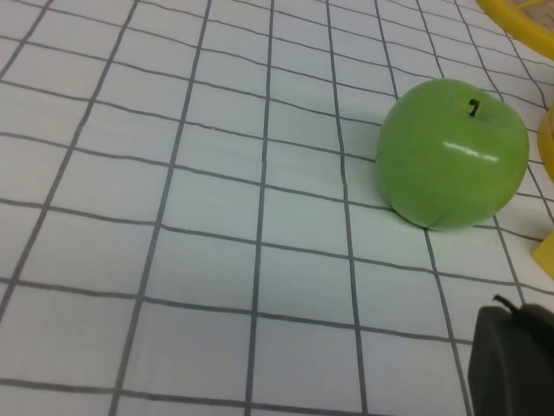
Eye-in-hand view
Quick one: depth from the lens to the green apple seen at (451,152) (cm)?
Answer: 24.3 centimeters
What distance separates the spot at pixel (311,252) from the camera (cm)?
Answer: 25.4 centimeters
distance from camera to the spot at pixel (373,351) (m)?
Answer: 0.226 meters
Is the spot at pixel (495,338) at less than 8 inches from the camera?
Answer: Yes
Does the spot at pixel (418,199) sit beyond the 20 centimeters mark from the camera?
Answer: Yes
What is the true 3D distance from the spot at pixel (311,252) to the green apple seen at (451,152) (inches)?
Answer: 3.2 inches
